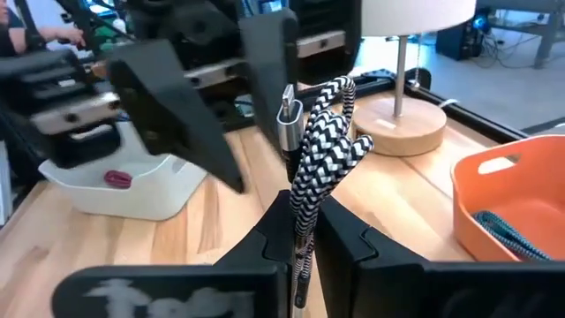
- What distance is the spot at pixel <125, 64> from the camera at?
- 0.120 metres
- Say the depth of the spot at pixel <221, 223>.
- 0.360 metres
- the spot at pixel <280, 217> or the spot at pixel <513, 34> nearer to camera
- The spot at pixel <280, 217>
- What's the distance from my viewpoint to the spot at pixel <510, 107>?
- 2.140 metres
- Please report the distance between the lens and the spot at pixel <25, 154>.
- 0.484 metres
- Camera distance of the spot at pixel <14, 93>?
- 0.129 metres
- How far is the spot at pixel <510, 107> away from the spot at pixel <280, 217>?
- 2.716 metres
